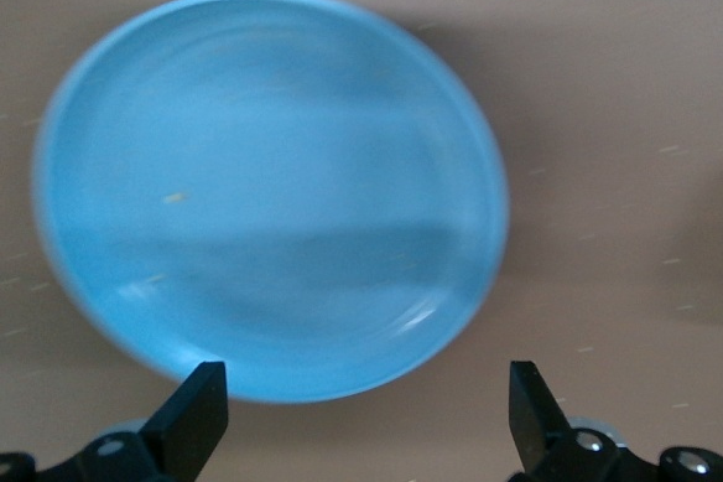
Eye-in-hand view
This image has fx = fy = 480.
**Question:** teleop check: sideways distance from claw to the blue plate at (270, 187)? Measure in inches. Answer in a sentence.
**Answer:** The side-to-side move that centers the gripper on the blue plate is 2.0 inches left.

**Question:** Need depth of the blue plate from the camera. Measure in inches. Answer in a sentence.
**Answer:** From the lens, the blue plate is about 8.8 inches away.

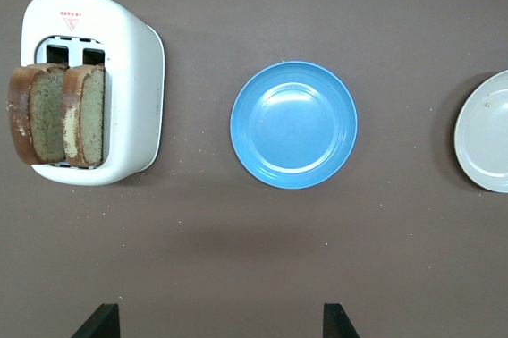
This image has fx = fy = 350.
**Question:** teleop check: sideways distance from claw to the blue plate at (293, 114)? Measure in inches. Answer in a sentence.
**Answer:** The side-to-side move that centers the gripper on the blue plate is 3.5 inches right.

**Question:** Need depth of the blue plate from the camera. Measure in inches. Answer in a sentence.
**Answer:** From the lens, the blue plate is about 21.8 inches away.

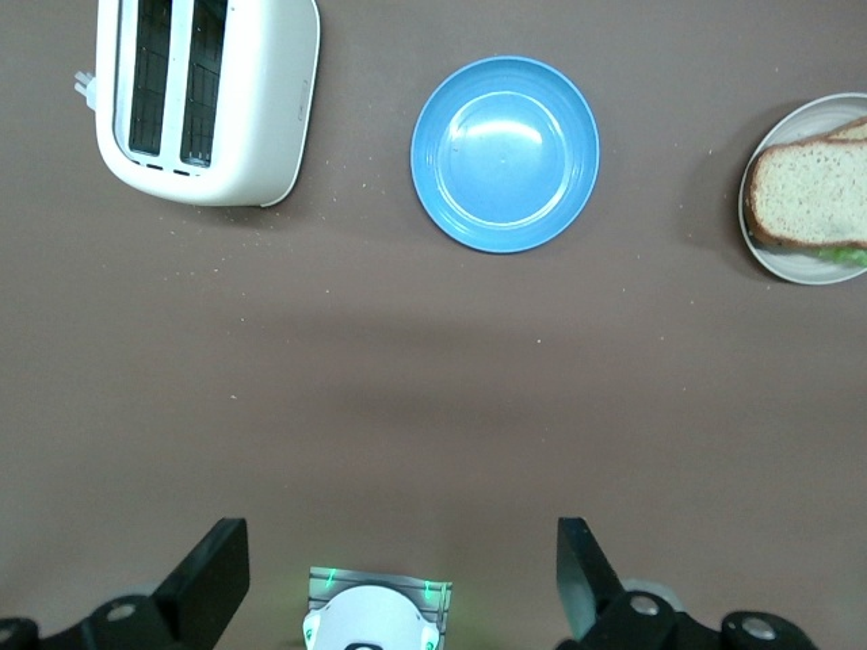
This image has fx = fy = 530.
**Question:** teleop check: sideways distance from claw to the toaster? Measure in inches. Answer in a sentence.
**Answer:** The side-to-side move that centers the gripper on the toaster is 7.2 inches left.

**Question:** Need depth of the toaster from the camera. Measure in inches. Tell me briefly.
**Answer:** From the lens, the toaster is about 16.4 inches away.

